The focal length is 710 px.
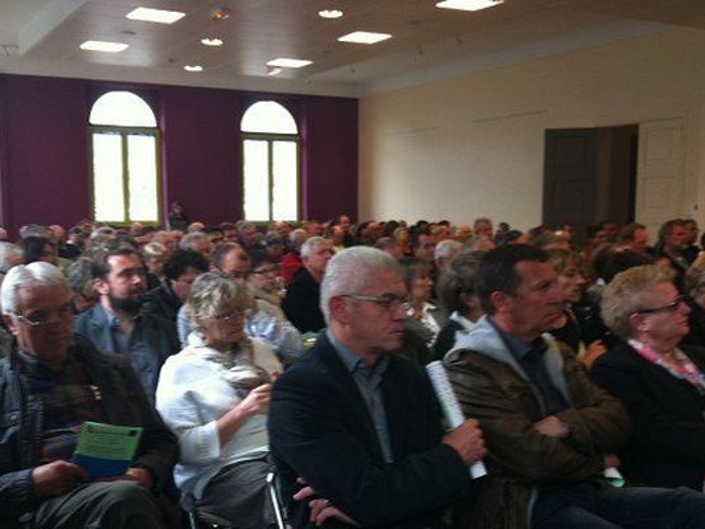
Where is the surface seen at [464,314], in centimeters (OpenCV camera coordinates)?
(57, 25, 357)

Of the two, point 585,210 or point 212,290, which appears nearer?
point 212,290

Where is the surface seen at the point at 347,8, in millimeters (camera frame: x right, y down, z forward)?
(-67, -3258, 8976)

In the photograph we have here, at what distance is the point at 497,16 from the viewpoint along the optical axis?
9.59 meters

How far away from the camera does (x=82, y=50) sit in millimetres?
12011

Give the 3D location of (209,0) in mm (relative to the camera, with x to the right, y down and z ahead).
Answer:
(-1736, -3207, 8565)

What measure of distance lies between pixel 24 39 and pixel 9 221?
3.88 metres

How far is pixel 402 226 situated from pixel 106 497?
9.31 m

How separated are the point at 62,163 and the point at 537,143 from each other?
9536 mm

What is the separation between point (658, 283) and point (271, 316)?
2119mm

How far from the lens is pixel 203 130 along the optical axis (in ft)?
52.0

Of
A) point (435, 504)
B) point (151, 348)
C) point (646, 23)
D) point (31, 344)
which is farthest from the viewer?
point (646, 23)

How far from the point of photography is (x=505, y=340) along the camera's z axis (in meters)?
2.40

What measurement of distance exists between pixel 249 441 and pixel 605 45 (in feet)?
35.5

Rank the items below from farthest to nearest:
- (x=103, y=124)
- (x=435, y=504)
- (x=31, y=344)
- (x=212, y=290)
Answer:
(x=103, y=124) → (x=212, y=290) → (x=31, y=344) → (x=435, y=504)

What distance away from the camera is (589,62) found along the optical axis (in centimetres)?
1192

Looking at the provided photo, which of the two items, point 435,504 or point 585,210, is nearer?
point 435,504

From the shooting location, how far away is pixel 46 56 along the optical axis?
12500mm

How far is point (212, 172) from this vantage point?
52.8ft

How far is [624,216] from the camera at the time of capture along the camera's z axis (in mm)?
12271

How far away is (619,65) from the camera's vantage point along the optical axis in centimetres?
1140

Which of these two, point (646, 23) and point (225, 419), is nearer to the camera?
point (225, 419)

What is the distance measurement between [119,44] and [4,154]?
435 centimetres
